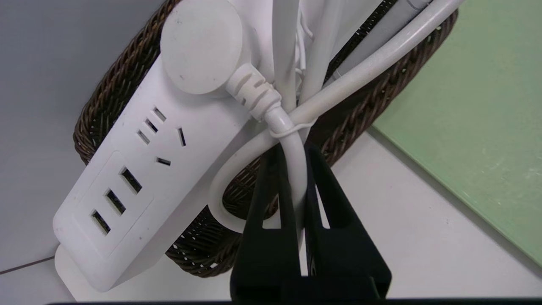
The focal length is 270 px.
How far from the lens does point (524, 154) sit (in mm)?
251

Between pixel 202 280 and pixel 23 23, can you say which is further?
pixel 202 280

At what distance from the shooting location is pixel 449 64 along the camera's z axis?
0.273m

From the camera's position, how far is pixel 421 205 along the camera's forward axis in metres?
0.271

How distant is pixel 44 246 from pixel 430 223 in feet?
1.561

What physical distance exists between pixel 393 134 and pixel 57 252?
18.54 inches

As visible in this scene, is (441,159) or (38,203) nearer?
(441,159)

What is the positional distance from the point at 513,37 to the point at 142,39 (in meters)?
0.348

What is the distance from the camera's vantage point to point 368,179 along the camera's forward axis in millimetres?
286

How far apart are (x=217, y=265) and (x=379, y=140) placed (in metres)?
0.200

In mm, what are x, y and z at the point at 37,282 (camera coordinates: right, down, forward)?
(-307, 169, 356)

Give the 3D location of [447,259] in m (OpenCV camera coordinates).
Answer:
(0.171, 0.101, 0.261)

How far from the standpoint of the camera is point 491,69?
263mm

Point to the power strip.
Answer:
(140, 169)

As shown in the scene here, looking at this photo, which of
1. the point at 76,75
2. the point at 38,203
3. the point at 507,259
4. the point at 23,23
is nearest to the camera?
the point at 23,23

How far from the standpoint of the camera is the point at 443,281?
0.855ft

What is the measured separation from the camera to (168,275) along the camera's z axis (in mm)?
338

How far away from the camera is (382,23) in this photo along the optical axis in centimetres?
20.7
